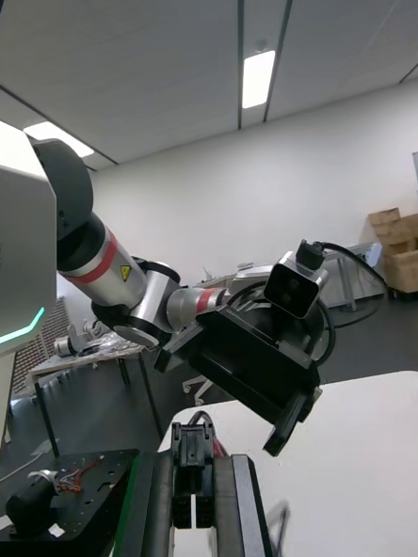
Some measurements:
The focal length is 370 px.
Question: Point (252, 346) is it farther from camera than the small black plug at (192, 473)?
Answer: Yes

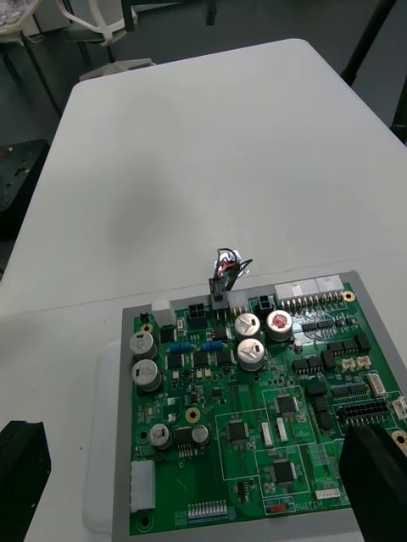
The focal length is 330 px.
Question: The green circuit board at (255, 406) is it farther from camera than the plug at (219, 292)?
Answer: No

